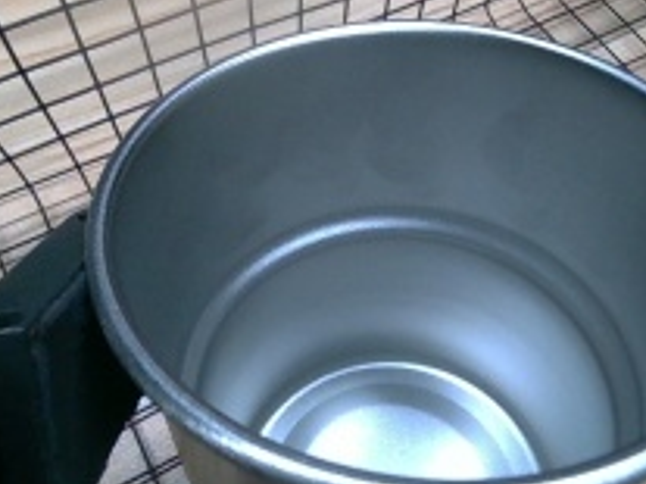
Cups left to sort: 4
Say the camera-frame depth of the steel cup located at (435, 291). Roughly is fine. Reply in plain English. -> The camera depth at the steel cup located at (435, 291) is 124 mm.
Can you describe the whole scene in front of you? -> A round silver metal container with a rolled rim fills most of the view, and it looks empty inside. A dark piece sits against its left side. Around it is a black wire grid with a light brown, wood-like surface showing through.
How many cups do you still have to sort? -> I have 4 cups left to sort.
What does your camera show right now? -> A close view down into an empty, round metal container, with black wire mesh and a light wood-look surface behind it.
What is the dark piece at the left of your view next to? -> The metal container
